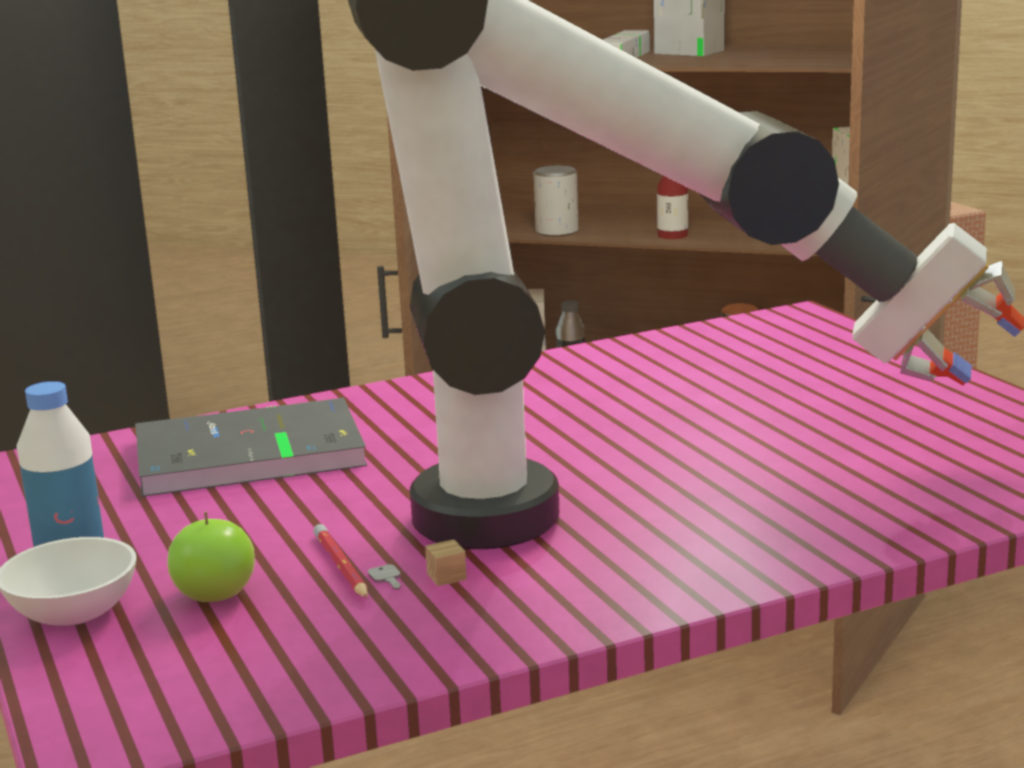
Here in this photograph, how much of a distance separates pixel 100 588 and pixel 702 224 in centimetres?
173.3

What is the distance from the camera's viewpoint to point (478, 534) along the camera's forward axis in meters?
1.21

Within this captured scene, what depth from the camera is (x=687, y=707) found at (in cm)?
228.7

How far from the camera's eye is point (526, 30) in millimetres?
1133

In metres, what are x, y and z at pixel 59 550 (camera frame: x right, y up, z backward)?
(-0.350, -0.129, -1.180)

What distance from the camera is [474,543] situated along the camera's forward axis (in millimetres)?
1215

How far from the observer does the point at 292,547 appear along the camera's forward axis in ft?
4.07

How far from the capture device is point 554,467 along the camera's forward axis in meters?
1.37

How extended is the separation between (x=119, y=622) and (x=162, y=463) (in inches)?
10.38

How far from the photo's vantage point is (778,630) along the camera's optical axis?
3.699ft

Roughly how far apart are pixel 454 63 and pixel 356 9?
85 millimetres

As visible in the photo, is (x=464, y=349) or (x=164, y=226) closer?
(x=464, y=349)

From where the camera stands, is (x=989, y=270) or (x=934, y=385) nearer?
(x=989, y=270)

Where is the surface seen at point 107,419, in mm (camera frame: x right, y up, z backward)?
(-855, -75, -3221)

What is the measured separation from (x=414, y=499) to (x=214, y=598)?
189 mm

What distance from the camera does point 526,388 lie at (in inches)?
62.03

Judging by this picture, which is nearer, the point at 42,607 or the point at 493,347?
the point at 42,607
